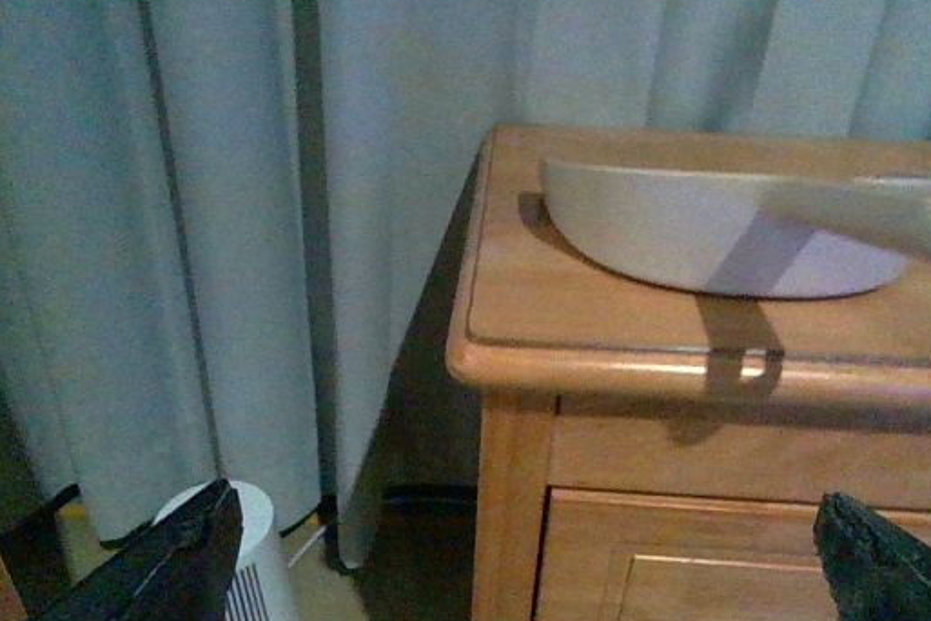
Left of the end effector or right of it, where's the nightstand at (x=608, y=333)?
Right.

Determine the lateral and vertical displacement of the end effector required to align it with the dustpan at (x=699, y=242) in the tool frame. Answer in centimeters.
Right: 10.3 cm, down: 5.2 cm.

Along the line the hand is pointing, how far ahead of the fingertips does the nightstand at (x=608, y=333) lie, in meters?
About 0.215 m.

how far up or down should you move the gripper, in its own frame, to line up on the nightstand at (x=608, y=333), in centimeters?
Down: 8.5 cm.

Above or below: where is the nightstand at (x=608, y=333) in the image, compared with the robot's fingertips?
Above.

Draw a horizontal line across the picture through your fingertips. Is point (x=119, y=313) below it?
No.

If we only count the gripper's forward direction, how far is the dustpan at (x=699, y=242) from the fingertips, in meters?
About 0.243 m.

